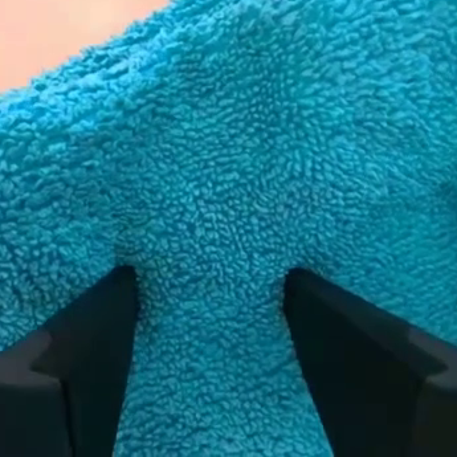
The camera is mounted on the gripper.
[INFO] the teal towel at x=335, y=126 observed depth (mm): 102
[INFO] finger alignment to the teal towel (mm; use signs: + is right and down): 27, -41
